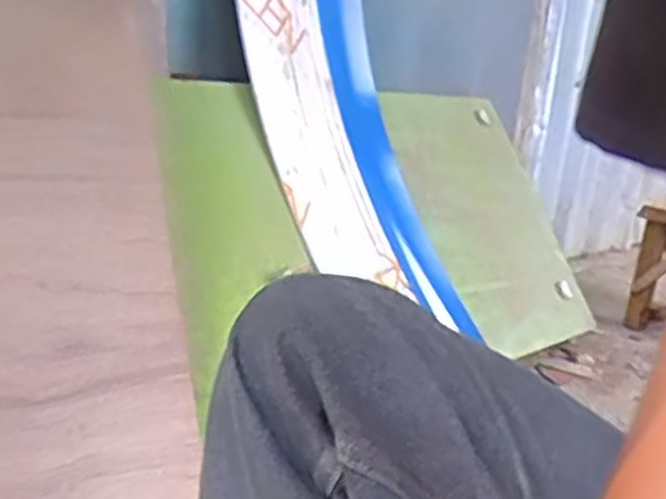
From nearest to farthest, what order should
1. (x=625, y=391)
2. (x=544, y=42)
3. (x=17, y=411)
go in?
(x=17, y=411), (x=625, y=391), (x=544, y=42)

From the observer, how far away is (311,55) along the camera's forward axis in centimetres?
152.0

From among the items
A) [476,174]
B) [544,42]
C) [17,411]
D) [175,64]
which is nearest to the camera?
[17,411]

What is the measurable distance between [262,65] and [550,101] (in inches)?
54.25

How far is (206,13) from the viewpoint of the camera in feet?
5.074

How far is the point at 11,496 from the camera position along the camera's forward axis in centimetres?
76.2

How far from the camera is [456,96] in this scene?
195.3cm

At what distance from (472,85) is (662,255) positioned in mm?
668

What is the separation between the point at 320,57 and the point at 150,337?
0.797 m

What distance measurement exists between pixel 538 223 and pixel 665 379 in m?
1.575

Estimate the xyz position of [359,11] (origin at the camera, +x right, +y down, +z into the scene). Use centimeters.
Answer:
(5.4, -48.8, 166.6)

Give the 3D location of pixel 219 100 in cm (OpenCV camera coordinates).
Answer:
(-19.5, -25.6, 139.0)

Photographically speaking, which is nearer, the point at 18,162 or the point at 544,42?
the point at 18,162

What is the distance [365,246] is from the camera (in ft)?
4.660

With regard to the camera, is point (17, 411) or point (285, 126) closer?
point (17, 411)

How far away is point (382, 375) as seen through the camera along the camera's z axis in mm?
403

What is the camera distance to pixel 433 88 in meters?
1.901

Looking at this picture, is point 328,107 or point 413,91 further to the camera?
point 413,91

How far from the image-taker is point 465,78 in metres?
2.041

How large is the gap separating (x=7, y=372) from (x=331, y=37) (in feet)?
3.311

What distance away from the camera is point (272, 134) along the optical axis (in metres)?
1.381

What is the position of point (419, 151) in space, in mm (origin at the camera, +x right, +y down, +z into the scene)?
(180, -205, 1708)

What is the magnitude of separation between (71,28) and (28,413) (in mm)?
416
